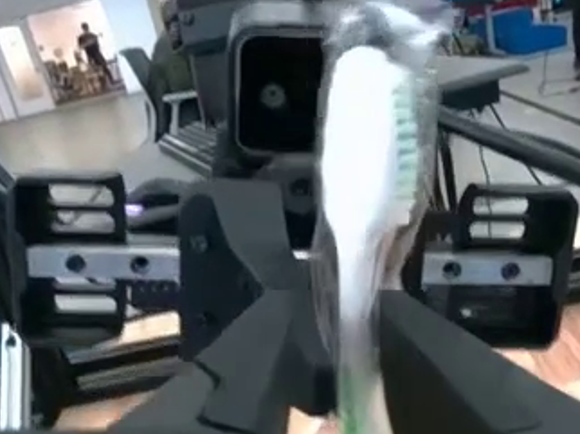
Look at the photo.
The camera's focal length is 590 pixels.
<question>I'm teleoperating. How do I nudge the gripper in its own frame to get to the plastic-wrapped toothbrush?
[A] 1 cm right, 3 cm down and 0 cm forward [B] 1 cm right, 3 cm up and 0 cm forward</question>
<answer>B</answer>
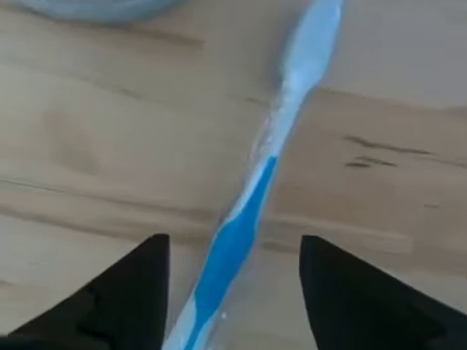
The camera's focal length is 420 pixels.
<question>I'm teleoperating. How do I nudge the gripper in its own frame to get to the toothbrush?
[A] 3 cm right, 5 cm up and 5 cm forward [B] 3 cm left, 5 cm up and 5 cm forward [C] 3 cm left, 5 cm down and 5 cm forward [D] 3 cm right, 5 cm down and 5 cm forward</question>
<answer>A</answer>
